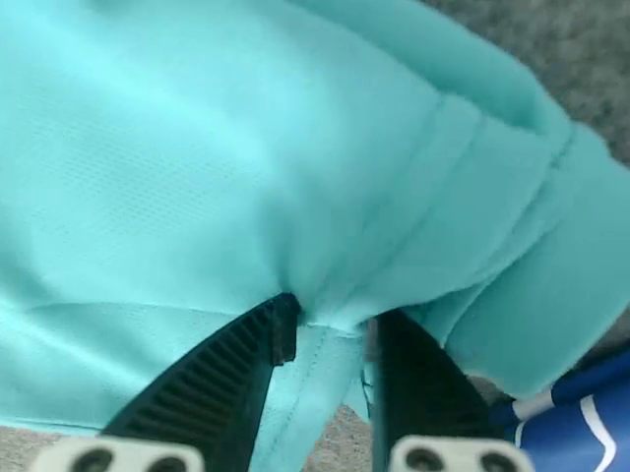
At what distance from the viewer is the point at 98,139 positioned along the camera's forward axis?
105 millimetres

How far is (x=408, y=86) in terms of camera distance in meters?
0.089

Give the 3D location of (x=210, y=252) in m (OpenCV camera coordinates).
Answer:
(-0.032, 0.004, 0.123)

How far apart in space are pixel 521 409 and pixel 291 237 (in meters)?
0.102

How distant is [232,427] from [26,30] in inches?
3.54

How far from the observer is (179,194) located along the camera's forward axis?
0.369 ft

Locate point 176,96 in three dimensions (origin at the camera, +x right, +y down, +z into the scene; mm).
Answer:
(-32, -30, 96)

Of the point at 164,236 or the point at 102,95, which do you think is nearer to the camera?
the point at 102,95

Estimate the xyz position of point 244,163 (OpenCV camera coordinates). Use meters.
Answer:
(-0.019, -0.017, 0.106)

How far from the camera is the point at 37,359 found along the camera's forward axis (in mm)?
150

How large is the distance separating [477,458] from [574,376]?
90 mm

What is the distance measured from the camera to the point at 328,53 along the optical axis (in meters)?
0.087

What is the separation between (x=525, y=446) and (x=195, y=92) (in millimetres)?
146

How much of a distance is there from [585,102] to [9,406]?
193 mm

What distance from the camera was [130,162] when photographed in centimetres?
10.8

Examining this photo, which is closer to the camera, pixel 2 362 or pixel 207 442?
pixel 207 442

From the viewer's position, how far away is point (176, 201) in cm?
11.4

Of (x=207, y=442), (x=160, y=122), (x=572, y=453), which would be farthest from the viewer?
(x=572, y=453)

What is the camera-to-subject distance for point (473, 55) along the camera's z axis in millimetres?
85

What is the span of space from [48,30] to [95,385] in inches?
4.57

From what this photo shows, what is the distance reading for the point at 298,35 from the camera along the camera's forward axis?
0.280 ft

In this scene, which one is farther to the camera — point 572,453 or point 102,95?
point 572,453

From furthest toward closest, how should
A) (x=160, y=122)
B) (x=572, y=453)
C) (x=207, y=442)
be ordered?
(x=572, y=453) > (x=160, y=122) > (x=207, y=442)
